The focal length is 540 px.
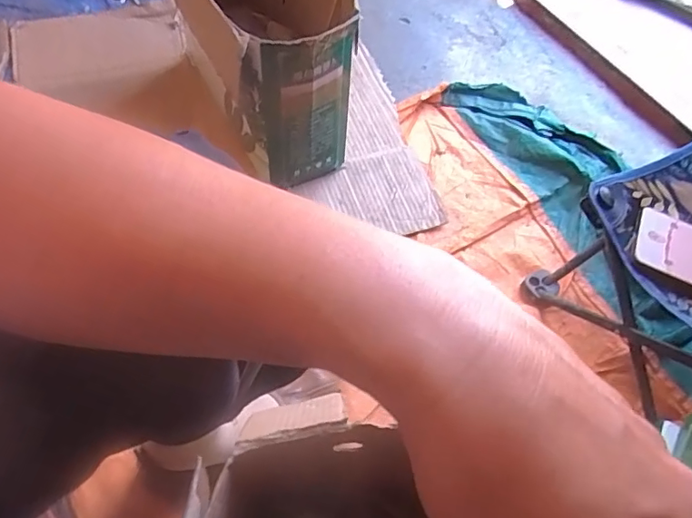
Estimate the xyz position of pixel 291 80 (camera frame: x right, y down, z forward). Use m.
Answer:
(-0.066, -0.213, 0.640)

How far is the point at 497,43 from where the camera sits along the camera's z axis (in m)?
1.089

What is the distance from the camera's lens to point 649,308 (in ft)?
2.462

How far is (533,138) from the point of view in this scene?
0.887m

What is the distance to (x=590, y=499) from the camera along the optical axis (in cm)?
13.1

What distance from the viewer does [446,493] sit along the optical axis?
144mm

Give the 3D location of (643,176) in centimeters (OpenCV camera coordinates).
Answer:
(34.9, -9.7, 63.7)

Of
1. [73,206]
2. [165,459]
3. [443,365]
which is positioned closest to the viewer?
[443,365]

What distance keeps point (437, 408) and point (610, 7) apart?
1291 millimetres

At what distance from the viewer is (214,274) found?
0.153 metres

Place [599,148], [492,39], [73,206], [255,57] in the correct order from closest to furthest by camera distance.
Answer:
[73,206]
[255,57]
[599,148]
[492,39]

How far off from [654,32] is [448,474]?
4.267 ft

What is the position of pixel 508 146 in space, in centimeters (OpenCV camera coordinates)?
(27.2, -18.9, 90.8)

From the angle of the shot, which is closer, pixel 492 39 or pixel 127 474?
pixel 127 474

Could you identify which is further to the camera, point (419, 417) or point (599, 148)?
point (599, 148)

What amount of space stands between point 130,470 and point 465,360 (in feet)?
1.915

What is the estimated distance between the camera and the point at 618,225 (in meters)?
0.594

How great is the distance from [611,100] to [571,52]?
0.434 ft

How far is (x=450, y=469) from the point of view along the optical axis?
0.140 m

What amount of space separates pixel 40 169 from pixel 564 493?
0.175 metres

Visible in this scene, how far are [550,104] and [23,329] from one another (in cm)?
98.9

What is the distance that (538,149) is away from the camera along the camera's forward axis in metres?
0.885

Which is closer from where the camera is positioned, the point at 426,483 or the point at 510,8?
the point at 426,483
